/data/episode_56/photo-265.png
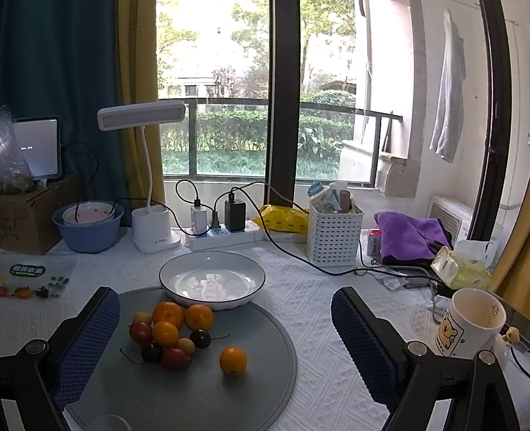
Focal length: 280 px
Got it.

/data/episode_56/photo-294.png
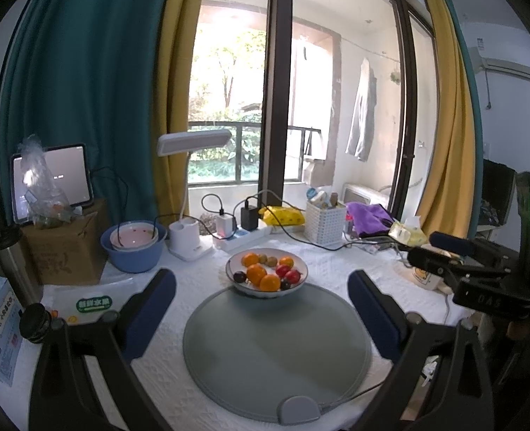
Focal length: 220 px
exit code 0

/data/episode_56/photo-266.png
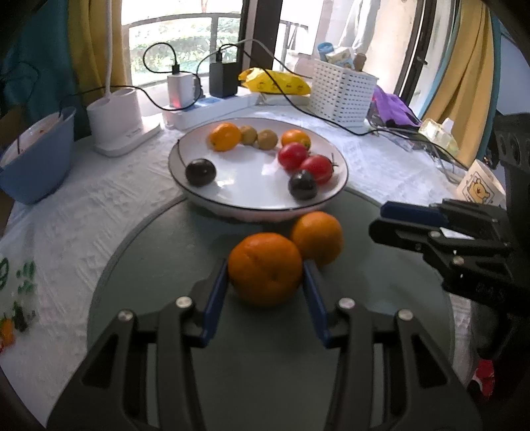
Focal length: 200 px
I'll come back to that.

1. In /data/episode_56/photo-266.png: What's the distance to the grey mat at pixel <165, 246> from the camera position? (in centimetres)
14.3 centimeters
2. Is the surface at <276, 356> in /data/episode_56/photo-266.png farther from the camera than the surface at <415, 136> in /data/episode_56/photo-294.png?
no
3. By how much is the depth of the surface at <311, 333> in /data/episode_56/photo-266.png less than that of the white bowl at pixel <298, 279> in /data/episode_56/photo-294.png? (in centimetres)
31.9 centimeters
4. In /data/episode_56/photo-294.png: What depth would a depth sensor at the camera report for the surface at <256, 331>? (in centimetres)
32.3 centimeters
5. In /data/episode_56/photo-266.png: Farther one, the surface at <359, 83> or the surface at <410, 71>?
the surface at <410, 71>
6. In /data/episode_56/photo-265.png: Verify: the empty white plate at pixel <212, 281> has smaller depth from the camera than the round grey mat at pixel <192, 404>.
no
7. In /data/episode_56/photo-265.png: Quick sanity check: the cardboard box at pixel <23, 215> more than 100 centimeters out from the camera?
no
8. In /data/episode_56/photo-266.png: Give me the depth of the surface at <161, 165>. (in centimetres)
21.1 centimeters
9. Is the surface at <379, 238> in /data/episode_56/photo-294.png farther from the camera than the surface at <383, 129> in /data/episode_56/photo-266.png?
yes
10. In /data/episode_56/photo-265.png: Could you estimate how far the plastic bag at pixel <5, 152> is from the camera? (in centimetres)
43.2 centimeters
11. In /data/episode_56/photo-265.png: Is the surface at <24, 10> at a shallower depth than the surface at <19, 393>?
no
